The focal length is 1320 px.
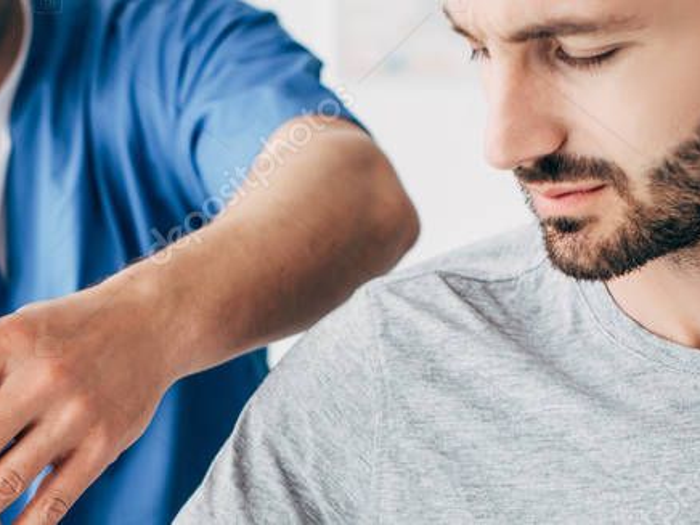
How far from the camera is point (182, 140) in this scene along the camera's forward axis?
1.15 m

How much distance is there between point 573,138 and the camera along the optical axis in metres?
0.86

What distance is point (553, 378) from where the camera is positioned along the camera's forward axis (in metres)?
0.92

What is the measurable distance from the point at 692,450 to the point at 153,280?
1.19 feet

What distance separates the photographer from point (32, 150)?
1195 millimetres

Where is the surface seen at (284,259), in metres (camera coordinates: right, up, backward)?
(-0.04, 0.00, -0.89)

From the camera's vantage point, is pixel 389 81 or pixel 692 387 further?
pixel 389 81

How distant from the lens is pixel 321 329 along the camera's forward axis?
1.00m

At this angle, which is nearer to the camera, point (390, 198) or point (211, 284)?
point (211, 284)

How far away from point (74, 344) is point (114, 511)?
1.56 ft

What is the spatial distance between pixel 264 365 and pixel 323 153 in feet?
1.29

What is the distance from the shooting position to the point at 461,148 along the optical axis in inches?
89.1

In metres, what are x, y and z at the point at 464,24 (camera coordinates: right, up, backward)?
(0.07, 0.16, -0.88)

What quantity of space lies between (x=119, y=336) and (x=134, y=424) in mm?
55

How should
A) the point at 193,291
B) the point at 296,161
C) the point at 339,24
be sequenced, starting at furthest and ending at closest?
the point at 339,24
the point at 296,161
the point at 193,291

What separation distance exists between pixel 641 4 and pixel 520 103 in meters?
0.09

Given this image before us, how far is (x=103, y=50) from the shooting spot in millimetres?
1209

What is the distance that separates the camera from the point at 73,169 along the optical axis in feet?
3.86

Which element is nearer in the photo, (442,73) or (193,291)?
(193,291)

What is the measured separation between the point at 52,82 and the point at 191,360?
19.2 inches

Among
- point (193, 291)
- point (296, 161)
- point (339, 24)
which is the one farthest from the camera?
point (339, 24)

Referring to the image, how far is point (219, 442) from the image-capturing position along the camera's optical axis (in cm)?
121

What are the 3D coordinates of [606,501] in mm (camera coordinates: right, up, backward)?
(163, -154, -881)
